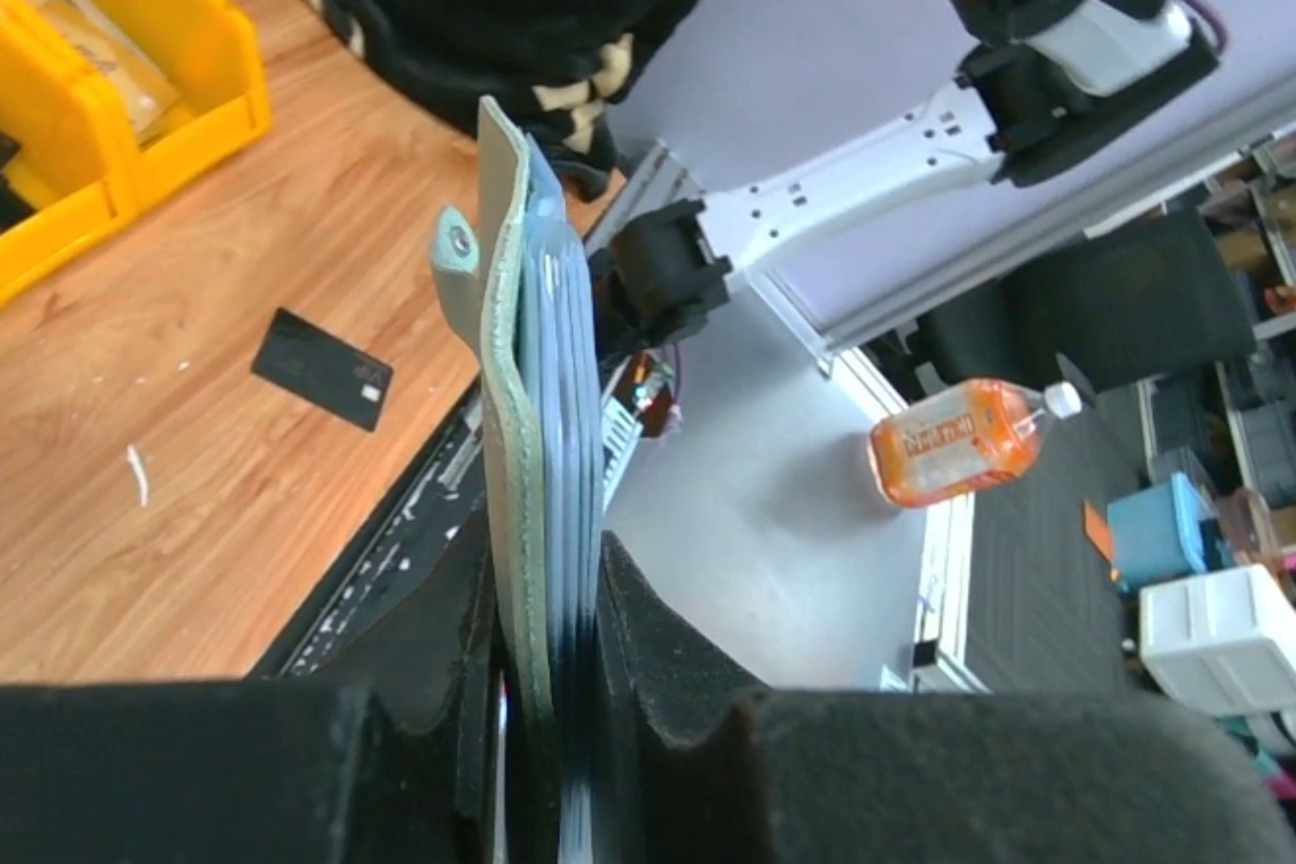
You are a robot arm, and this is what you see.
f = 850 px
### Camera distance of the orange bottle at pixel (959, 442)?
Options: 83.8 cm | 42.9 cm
83.8 cm

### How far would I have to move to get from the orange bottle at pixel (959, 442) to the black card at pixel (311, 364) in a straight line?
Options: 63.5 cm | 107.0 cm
63.5 cm

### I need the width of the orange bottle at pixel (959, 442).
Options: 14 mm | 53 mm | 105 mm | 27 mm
105 mm

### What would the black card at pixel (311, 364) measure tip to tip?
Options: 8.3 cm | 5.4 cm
8.3 cm

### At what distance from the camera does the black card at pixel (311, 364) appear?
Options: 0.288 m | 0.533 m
0.533 m

